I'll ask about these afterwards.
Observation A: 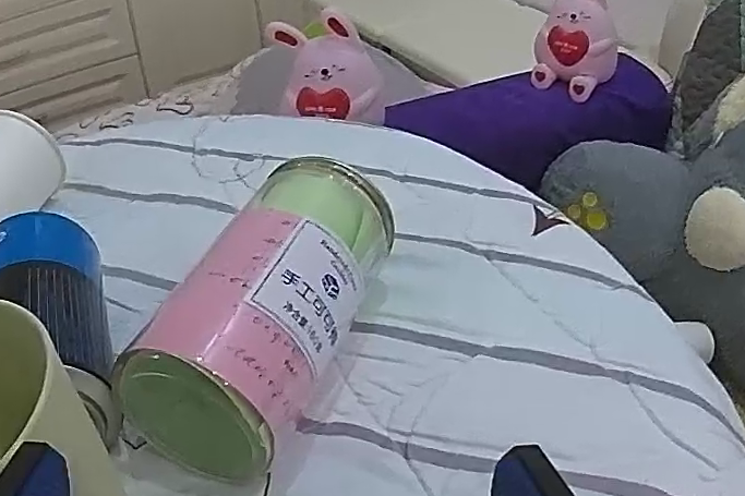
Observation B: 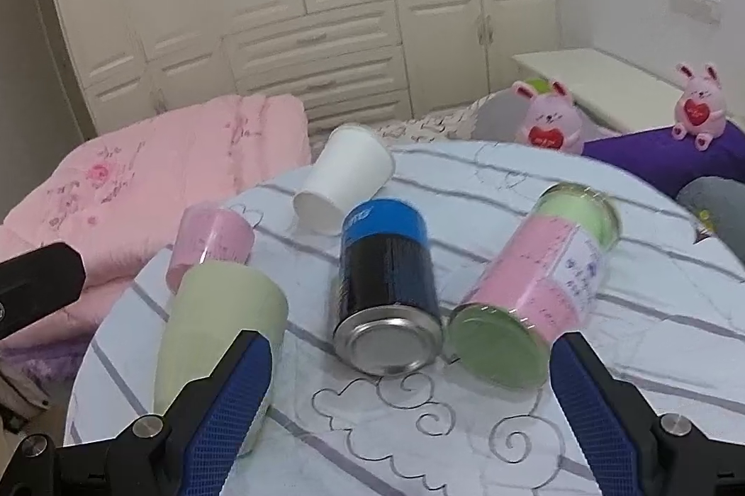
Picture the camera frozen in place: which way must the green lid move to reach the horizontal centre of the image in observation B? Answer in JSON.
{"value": "left"}
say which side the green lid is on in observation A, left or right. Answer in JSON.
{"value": "left"}
